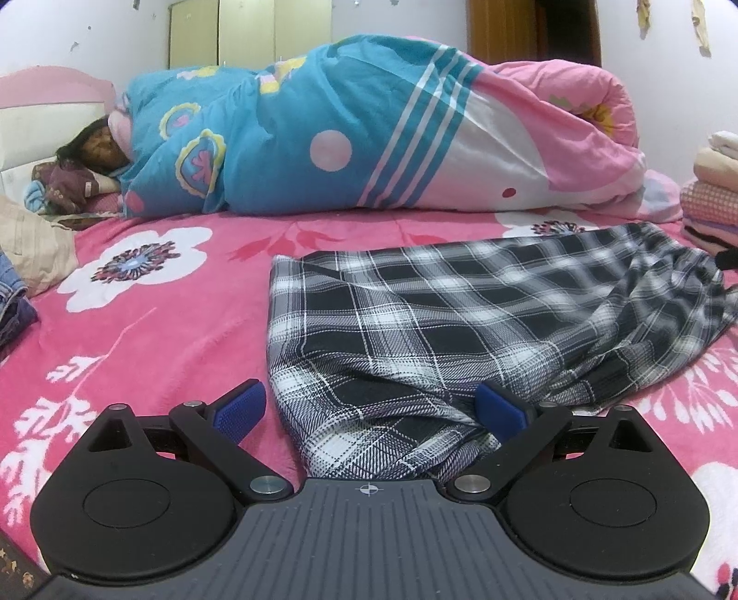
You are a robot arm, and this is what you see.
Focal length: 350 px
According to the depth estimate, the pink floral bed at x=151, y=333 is 222 millimetres from the camera.
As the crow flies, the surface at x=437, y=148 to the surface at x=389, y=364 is 352 millimetres.
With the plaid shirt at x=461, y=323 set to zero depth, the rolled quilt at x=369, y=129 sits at 198 millimetres.
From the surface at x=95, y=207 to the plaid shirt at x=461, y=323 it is 823 millimetres.
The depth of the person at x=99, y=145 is 614 millimetres.
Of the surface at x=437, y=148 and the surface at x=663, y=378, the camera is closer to the surface at x=663, y=378.
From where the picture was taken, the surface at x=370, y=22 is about 1842 millimetres away.
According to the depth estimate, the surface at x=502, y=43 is 1816 millimetres from the camera.
